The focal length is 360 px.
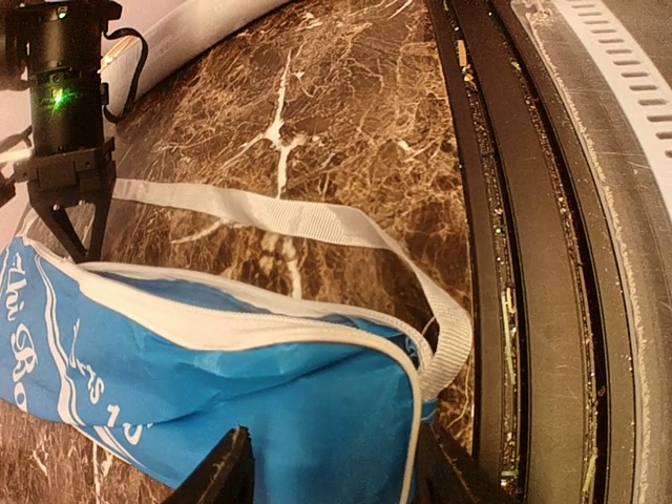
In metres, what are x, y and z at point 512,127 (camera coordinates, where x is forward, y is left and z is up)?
(0.150, -0.089, 0.060)

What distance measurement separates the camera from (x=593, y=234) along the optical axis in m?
0.113

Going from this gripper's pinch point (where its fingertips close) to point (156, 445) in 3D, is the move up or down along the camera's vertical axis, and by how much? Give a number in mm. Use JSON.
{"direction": "down", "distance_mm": 36}

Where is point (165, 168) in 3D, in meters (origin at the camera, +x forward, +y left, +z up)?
(0.272, 0.134, 0.070)

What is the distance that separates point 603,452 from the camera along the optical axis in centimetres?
8.3

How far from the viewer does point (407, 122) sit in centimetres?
17.8

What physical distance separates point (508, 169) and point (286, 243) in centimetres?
11.1

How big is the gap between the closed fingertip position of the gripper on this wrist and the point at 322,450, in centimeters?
2.4

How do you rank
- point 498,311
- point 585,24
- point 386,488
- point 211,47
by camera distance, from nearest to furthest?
point 386,488 < point 498,311 < point 585,24 < point 211,47

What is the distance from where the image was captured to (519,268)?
0.124 meters

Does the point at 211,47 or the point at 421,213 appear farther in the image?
the point at 211,47

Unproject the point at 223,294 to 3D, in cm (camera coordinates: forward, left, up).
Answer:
(16.4, 4.9, -1.9)

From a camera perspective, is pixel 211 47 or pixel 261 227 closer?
pixel 261 227

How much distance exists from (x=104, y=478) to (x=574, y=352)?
258 mm

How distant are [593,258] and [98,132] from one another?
0.293m

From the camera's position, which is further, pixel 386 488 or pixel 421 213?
pixel 421 213

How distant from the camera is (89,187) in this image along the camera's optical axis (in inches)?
7.83

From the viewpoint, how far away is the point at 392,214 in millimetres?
159

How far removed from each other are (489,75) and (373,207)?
0.104 m

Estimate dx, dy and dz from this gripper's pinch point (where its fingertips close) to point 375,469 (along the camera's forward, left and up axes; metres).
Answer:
(0.012, -0.014, -0.018)

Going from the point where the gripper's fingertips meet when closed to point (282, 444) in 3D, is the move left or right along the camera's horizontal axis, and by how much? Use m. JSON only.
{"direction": "left", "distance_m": 0.018}

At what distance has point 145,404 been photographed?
14.7 cm

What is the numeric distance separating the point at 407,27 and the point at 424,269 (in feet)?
0.606

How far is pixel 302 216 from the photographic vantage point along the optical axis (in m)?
0.181

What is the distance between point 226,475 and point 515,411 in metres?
0.094

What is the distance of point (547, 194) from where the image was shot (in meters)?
0.130

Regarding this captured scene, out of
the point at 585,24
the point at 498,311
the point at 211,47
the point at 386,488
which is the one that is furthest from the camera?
the point at 211,47
